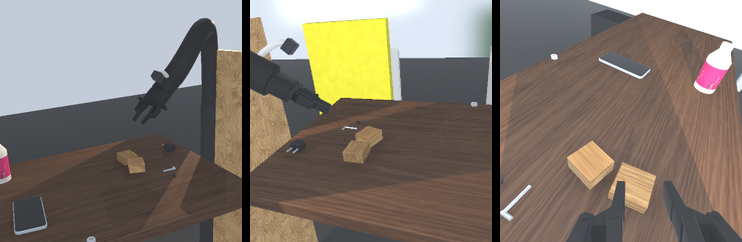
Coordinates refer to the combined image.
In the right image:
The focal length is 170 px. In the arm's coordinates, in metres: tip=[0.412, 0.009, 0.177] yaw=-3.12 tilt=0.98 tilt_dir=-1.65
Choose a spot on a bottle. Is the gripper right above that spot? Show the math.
Bottle: pixel (714, 68)
Spot straight below the gripper: (622, 227)
Error right in the image ≈ 0.219 m
Error up in the image ≈ 0.345 m
Image right, in the arm's axes = (cos(yaw), sin(yaw)) = (cos(-3.12), sin(-3.12)) = (-1.000, -0.022)
Image up, in the arm's axes = (-sin(yaw), cos(yaw)) = (0.022, -1.000)
Move = error right × image right + error up × image up = 0.219 × (-1.000, -0.022) + 0.345 × (0.022, -1.000) = (-0.211, -0.350) m
New position = tip + move = (0.412, 0.009) + (-0.211, -0.350) = (0.201, -0.341) m
Distance to move = √((-0.211)² + (-0.350)²) = 0.409 m
Lined up (within 0.02 m)? 0.409 ≥ 0.02, so no
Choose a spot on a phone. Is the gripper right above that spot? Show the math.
Phone: pixel (625, 65)
Spot straight below the gripper: (622, 227)
Error right in the image ≈ -0.007 m
Error up in the image ≈ 0.415 m
Image right, in the arm's axes = (cos(yaw), sin(yaw)) = (cos(-3.12), sin(-3.12)) = (-1.000, -0.022)
Image up, in the arm's axes = (-sin(yaw), cos(yaw)) = (0.022, -1.000)
Move = error right × image right + error up × image up = -0.007 × (-1.000, -0.022) + 0.415 × (0.022, -1.000) = (0.016, -0.415) m
New position = tip + move = (0.412, 0.009) + (0.016, -0.415) = (0.428, -0.406) m
Distance to move = √(0.016² + (-0.415)²) = 0.415 m
Lined up (within 0.02 m)? 0.415 ≥ 0.02, so no
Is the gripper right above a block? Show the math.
Block: pixel (634, 187)
Spot straight below the gripper: (622, 227)
Error right in the image ≈ 0.011 m
Error up in the image ≈ 0.042 m
Image right, in the arm's axes = (cos(yaw), sin(yaw)) = (cos(-3.12), sin(-3.12)) = (-1.000, -0.022)
Image up, in the arm's axes = (-sin(yaw), cos(yaw)) = (0.022, -1.000)
Move = error right × image right + error up × image up = 0.011 × (-1.000, -0.022) + 0.042 × (0.022, -1.000) = (-0.010, -0.042) m
New position = tip + move = (0.412, 0.009) + (-0.010, -0.042) = (0.402, -0.033) m
Distance to move = √((-0.010)² + (-0.042)²) = 0.043 m
Lined up (within 0.02 m)? 0.043 ≥ 0.02, so no
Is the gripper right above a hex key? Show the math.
Hex key: pixel (504, 211)
Spot straight below the gripper: (622, 227)
Error right in the image ≈ -0.145 m
Error up in the image ≈ 0.012 m
Image right, in the arm's axes = (cos(yaw), sin(yaw)) = (cos(-3.12), sin(-3.12)) = (-1.000, -0.022)
Image up, in the arm's axes = (-sin(yaw), cos(yaw)) = (0.022, -1.000)
Move = error right × image right + error up × image up = -0.145 × (-1.000, -0.022) + 0.012 × (0.022, -1.000) = (0.145, -0.009) m
New position = tip + move = (0.412, 0.009) + (0.145, -0.009) = (0.557, 0.000) m
Distance to move = √(0.145² + (-0.009)²) = 0.145 m
Lined up (within 0.02 m)? 0.145 ≥ 0.02, so no
